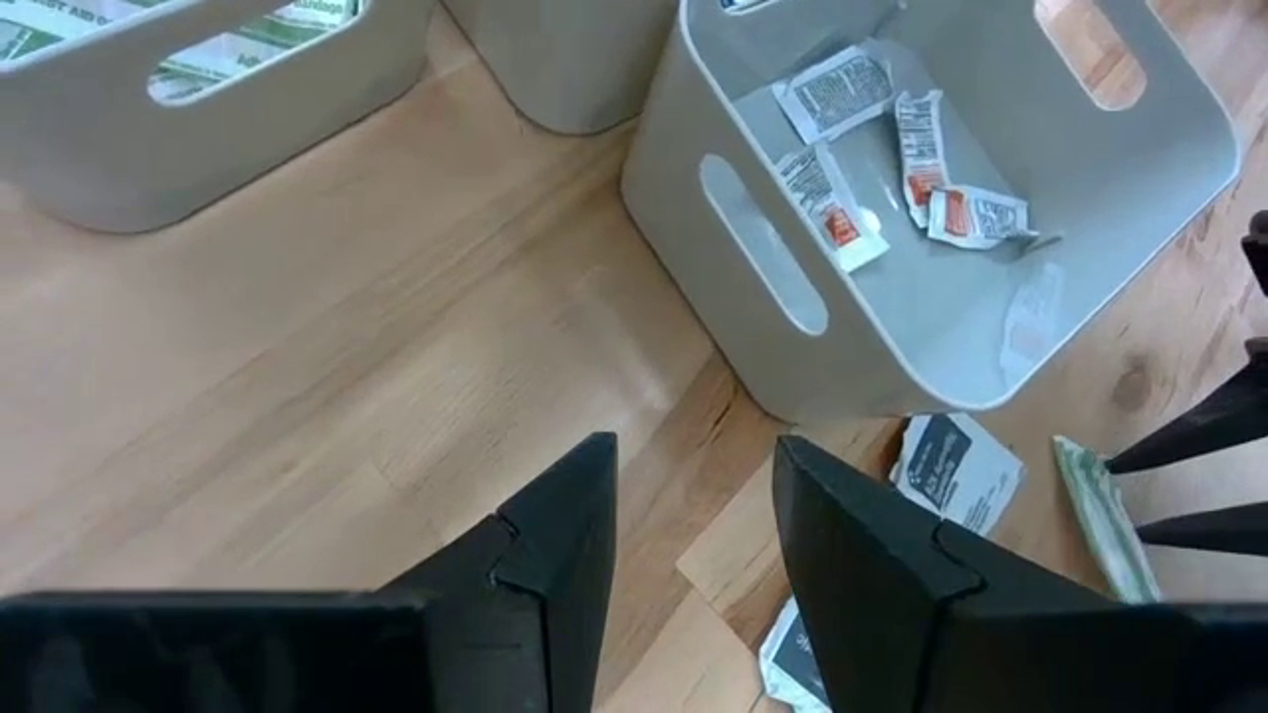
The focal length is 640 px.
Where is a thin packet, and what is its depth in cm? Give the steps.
Pixel: (839, 92)
Endpoints: (821, 62), (852, 127)
Apparent size = √((852 - 821)² + (127 - 62)²) = 72 px
True size ≈ 3.0 cm
Distance from the camera = focal length × true size / apparent size = 640 × 3.0 / 72 = 26.7 cm
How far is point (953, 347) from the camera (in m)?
0.262
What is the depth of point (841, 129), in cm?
27.6
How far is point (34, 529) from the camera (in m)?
0.159
